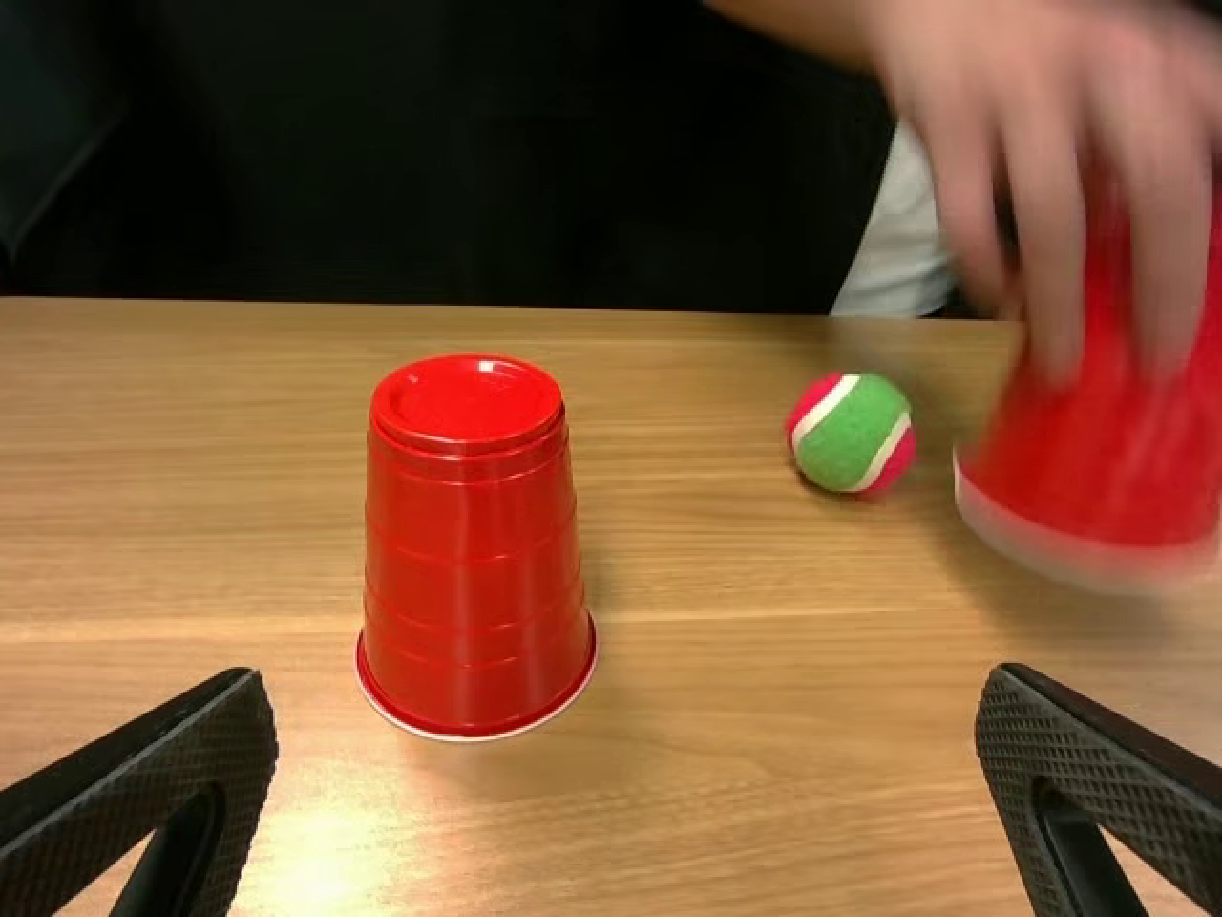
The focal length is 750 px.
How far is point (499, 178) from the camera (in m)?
0.588
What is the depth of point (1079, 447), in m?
0.262
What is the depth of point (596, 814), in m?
0.242
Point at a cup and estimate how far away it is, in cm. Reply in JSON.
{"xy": [478, 644], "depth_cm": 24.9}
